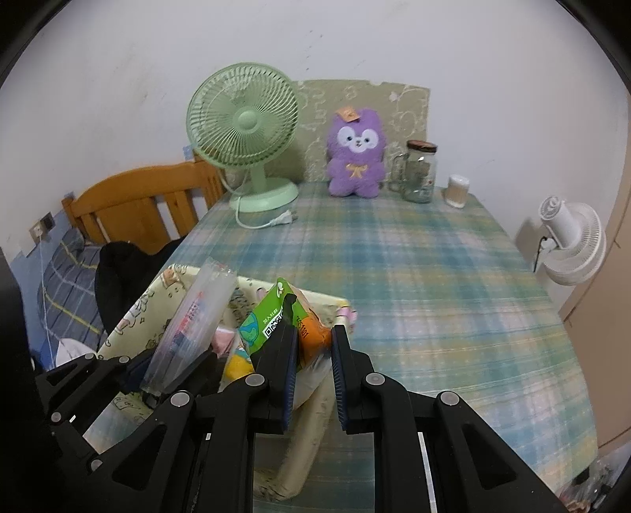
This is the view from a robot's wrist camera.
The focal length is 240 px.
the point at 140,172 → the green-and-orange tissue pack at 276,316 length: 0.791m
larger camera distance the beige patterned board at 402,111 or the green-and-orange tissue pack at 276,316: The beige patterned board
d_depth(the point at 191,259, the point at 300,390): 0.283m
